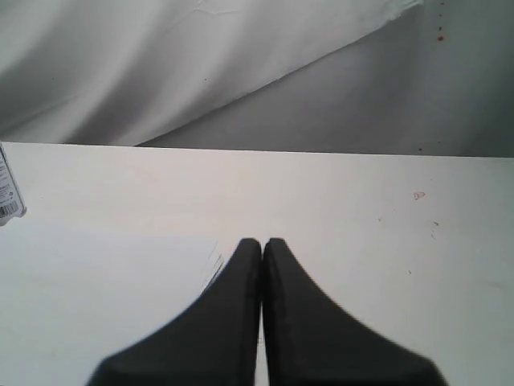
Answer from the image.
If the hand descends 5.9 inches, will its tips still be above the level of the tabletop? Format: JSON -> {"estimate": true}
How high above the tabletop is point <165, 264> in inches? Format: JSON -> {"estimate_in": 0.0}
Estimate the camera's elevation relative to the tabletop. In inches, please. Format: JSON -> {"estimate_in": 10.9}
